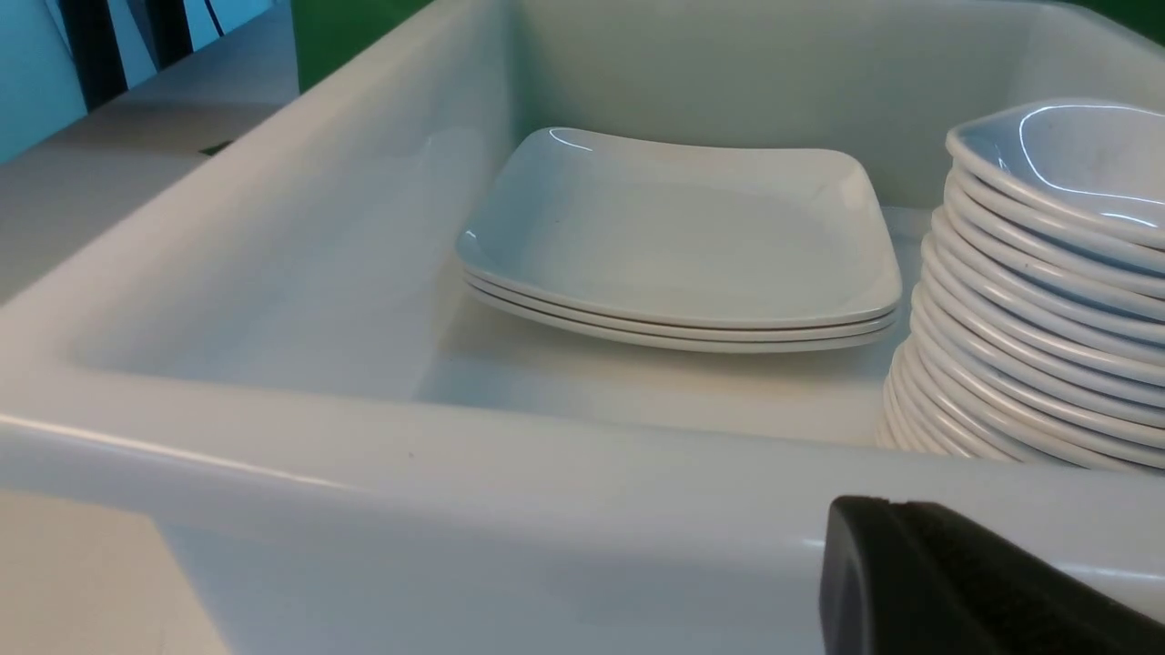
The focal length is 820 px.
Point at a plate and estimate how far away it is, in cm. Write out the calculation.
Location: (637, 230)
Endpoints: (473, 214), (892, 249)
Apparent size = √((892 - 473)² + (249 - 214)²) = 420 px
Actual size ≈ 23.5 cm
Distance = focal length · actual size / apparent size = 820 · 23.5 / 420 = 45.9 cm
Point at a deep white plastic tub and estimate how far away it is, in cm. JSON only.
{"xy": [455, 478], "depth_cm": 14.9}
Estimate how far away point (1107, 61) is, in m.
0.451
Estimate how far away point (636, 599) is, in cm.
14.4
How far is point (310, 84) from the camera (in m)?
0.614
